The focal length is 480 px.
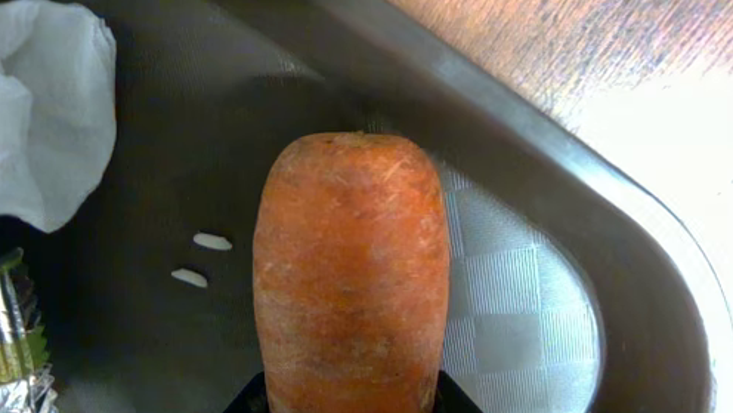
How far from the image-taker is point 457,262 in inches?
3.42

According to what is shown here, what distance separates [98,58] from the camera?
7.8 centimetres

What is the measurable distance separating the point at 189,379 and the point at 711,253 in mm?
103

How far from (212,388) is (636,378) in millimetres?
83

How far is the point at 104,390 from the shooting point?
0.330 feet

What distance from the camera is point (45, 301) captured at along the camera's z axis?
95 millimetres

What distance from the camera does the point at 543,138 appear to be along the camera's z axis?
68 mm

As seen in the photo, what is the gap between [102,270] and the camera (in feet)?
0.303

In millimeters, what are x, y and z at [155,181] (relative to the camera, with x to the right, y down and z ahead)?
(-38, -5, 86)

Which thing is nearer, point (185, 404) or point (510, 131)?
point (510, 131)

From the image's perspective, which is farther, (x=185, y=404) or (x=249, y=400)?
(x=185, y=404)

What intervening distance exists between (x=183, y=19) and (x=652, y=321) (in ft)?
0.309

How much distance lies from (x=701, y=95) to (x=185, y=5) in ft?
0.276

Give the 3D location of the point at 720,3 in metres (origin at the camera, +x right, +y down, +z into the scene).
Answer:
(0.053, -0.031, 0.075)

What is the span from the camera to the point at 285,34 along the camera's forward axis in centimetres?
7.7

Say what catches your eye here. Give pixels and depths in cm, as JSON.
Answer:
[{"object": "brown serving tray", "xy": [585, 255], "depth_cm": 8.3}, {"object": "orange carrot", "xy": [349, 299], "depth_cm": 6.2}]

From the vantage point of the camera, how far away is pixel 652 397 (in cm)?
8.6
